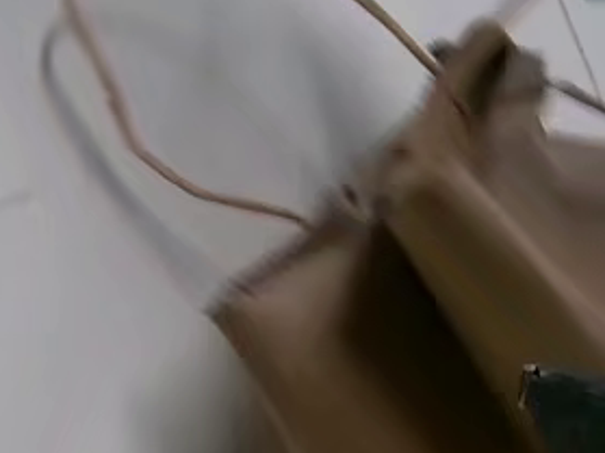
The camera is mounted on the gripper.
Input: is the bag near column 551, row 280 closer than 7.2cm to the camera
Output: No
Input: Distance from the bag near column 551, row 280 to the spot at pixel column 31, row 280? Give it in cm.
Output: Looks like 12cm.
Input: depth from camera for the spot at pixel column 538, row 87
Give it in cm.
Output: Around 24cm.
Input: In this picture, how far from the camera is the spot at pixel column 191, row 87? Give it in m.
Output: Roughly 0.29m.
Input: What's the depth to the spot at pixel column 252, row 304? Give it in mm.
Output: About 158mm from the camera.
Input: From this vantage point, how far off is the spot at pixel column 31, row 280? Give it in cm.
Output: About 20cm.
